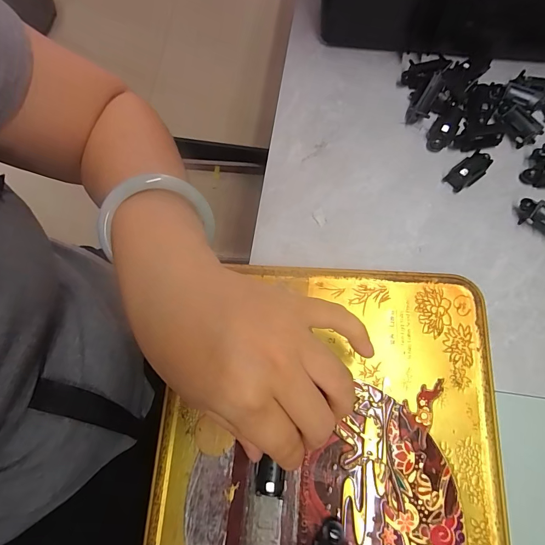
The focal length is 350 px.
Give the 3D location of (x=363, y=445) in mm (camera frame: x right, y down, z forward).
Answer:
(52, 98, 193)

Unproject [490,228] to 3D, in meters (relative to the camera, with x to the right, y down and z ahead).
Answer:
(0.154, -0.031, 0.243)

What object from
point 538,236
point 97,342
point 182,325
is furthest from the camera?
point 97,342

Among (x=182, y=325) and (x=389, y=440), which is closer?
(x=182, y=325)

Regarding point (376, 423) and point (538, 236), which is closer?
point (376, 423)

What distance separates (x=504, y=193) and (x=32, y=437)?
419 millimetres

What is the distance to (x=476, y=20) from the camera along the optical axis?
25.1 cm

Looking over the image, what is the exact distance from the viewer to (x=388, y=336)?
0.693 ft

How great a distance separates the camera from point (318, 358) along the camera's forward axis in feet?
0.509

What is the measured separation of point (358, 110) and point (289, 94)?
57 millimetres

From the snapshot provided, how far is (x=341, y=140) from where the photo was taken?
0.273 metres

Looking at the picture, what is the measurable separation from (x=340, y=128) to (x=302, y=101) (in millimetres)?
39

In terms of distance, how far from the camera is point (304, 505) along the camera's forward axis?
0.186 meters

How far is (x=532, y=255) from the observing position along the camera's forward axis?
0.768ft

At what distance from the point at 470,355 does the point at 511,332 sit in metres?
0.041

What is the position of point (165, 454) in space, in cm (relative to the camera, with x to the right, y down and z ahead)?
(-6.2, 10.6, 19.8)

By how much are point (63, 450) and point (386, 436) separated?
27.6 centimetres

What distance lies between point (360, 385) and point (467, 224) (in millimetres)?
139

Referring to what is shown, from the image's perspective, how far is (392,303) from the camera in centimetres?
21.8

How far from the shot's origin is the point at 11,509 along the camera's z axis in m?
0.294

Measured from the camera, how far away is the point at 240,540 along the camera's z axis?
184mm

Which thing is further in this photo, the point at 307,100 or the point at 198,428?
the point at 307,100

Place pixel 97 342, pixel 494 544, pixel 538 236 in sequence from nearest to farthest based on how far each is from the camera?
pixel 494 544
pixel 538 236
pixel 97 342
